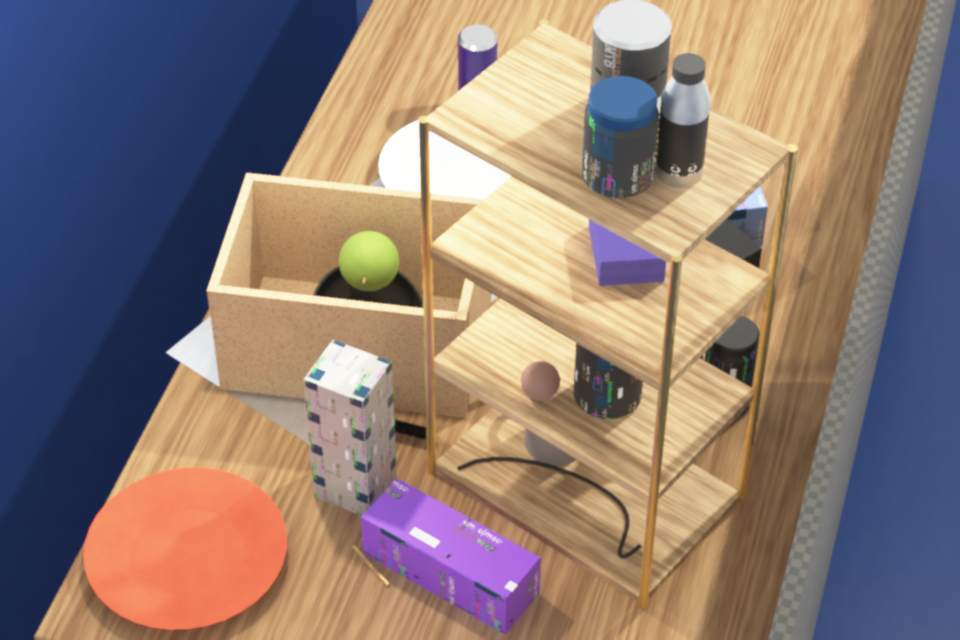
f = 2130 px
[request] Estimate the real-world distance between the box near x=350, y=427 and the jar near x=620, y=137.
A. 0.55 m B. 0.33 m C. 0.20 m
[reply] A.
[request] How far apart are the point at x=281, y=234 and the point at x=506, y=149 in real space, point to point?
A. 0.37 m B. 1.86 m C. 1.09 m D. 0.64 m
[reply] D.
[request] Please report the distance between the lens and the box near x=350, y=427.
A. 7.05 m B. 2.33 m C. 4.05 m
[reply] B.
